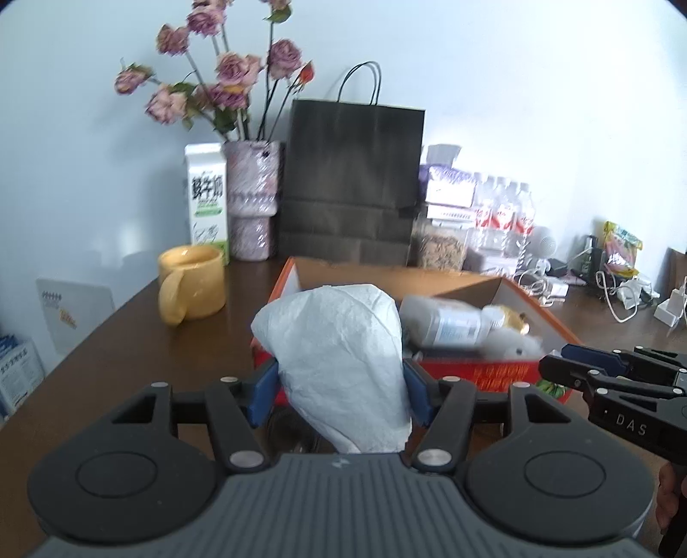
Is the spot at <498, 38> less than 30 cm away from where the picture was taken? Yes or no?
no
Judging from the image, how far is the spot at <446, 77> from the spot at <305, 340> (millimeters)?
703 mm
